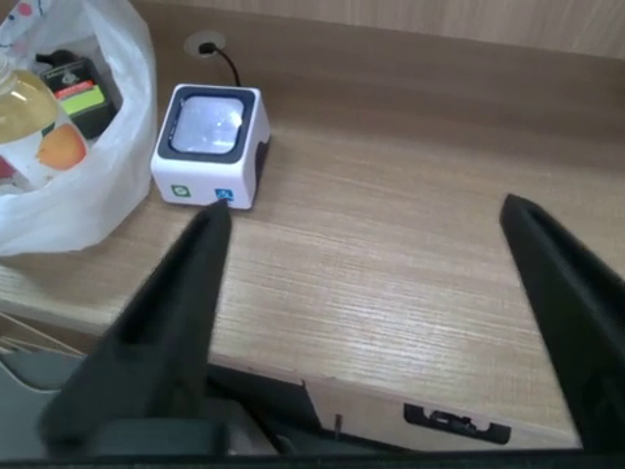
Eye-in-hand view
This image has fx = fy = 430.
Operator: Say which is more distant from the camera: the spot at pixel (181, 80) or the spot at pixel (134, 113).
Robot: The spot at pixel (181, 80)
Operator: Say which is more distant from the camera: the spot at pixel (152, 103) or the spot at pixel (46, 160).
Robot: The spot at pixel (152, 103)
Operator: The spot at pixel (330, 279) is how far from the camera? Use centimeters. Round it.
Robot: 43 centimetres
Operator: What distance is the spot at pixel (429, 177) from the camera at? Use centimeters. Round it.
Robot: 48 centimetres
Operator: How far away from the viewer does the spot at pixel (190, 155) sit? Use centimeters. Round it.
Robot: 43 centimetres
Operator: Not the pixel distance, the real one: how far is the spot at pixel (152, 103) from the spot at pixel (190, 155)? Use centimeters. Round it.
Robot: 8 centimetres
